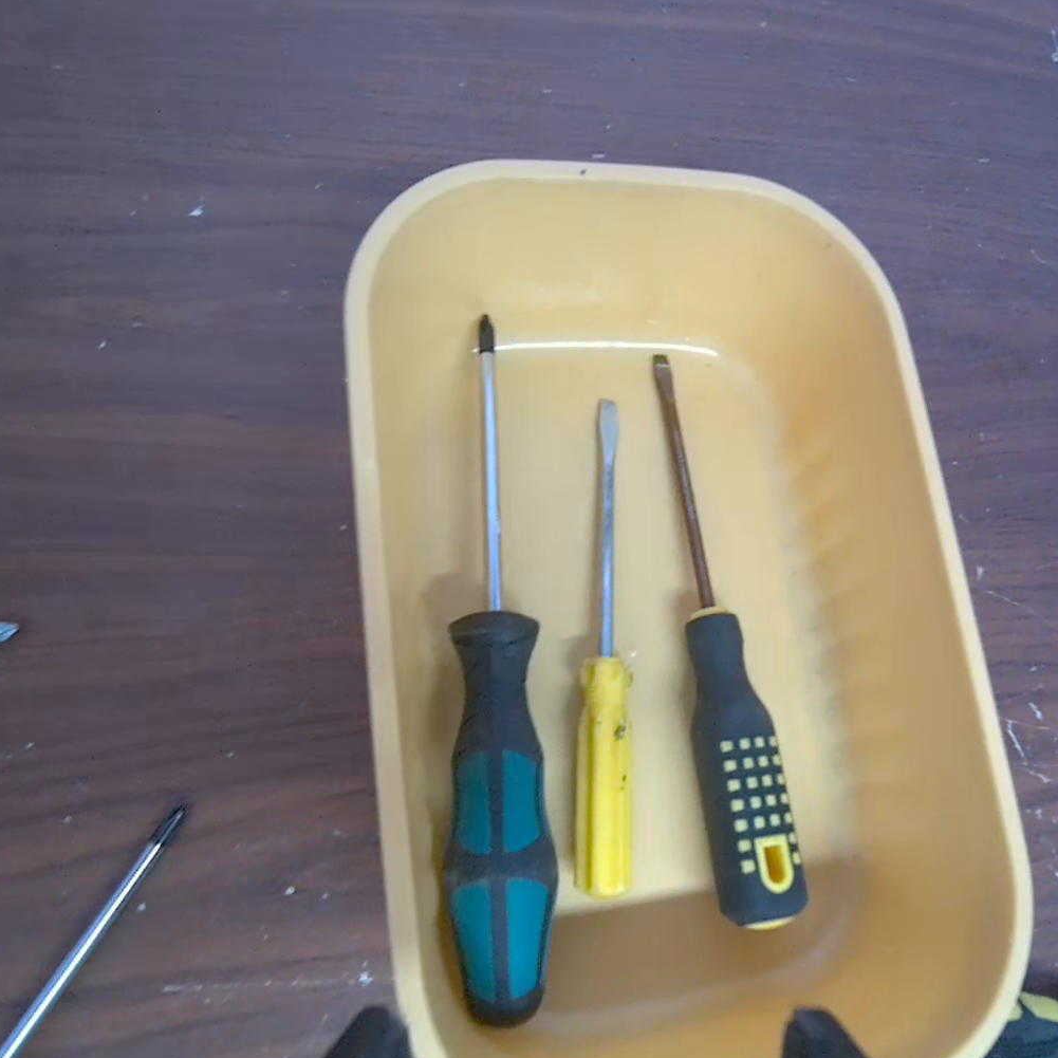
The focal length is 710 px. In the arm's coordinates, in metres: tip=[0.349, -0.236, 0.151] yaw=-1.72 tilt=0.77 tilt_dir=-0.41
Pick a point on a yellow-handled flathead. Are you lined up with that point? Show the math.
Yellow-handled flathead: at (608, 775)
Spot straight below the gripper: (494, 923)
Gap right in the picture ≈ 0.036 m
Gap up in the picture ≈ 0.037 m
Picture right, in the arm's axes = (cos(yaw), sin(yaw)) = (cos(-1.72), sin(-1.72)) = (-0.149, -0.989)
Picture up, in the arm's axes = (-sin(yaw), cos(yaw)) = (0.989, -0.149)
Move = gap right × picture right + gap up × picture up = 0.036 × (-0.149, -0.989) + 0.037 × (0.989, -0.149) = (0.031, -0.041) m
Goal = tip + move = (0.349, -0.236) + (0.031, -0.041) = (0.380, -0.277) m
Length of the move = √(0.031² + (-0.041)²) = 0.051 m
Lined up (within 0.02 m)? 0.051 ≥ 0.02, so no
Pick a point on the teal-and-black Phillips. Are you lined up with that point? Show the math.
Teal-and-black Phillips: at (501, 810)
Spot straight below the gripper: (494, 923)
Gap right in the picture ≈ 0.002 m
Gap up in the picture ≈ 0.027 m
Picture right, in the arm's axes = (cos(yaw), sin(yaw)) = (cos(-1.72), sin(-1.72)) = (-0.149, -0.989)
Picture up, in the arm's axes = (-sin(yaw), cos(yaw)) = (0.989, -0.149)
Move = gap right × picture right + gap up × picture up = 0.002 × (-0.149, -0.989) + 0.027 × (0.989, -0.149) = (0.026, -0.006) m
Goal = tip + move = (0.349, -0.236) + (0.026, -0.006) = (0.375, -0.242) m
Length of the move = √(0.026² + (-0.006)²) = 0.027 m
Lined up (within 0.02 m)? 0.027 ≥ 0.02, so no
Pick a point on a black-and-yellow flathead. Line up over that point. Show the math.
Black-and-yellow flathead: at (745, 775)
Spot straight below the gripper: (494, 923)
Gap right in the picture ≈ 0.076 m
Gap up in the picture ≈ 0.036 m
Picture right, in the arm's axes = (cos(yaw), sin(yaw)) = (cos(-1.72), sin(-1.72)) = (-0.149, -0.989)
Picture up, in the arm's axes = (-sin(yaw), cos(yaw)) = (0.989, -0.149)
Move = gap right × picture right + gap up × picture up = 0.076 × (-0.149, -0.989) + 0.036 × (0.989, -0.149) = (0.024, -0.081) m
Goal = tip + move = (0.349, -0.236) + (0.024, -0.081) = (0.373, -0.317) m
Length of the move = √(0.024² + (-0.081)²) = 0.084 m
Lined up to begin with (within 0.02 m)? 0.084 ≥ 0.02, so no
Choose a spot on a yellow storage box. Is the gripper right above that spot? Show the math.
Yellow storage box: at (877, 546)
Spot straight below the gripper: (494, 923)
Gap right in the picture ≈ 0.118 m
Gap up in the picture ≈ 0.103 m
Picture right, in the arm's axes = (cos(yaw), sin(yaw)) = (cos(-1.72), sin(-1.72)) = (-0.149, -0.989)
Picture up, in the arm's axes = (-sin(yaw), cos(yaw)) = (0.989, -0.149)
Move = gap right × picture right + gap up × picture up = 0.118 × (-0.149, -0.989) + 0.103 × (0.989, -0.149) = (0.084, -0.132) m
Goal = tip + move = (0.349, -0.236) + (0.084, -0.132) = (0.433, -0.368) m
Length of the move = √(0.084² + (-0.132)²) = 0.156 m
Lined up (within 0.02 m)? 0.156 ≥ 0.02, so no
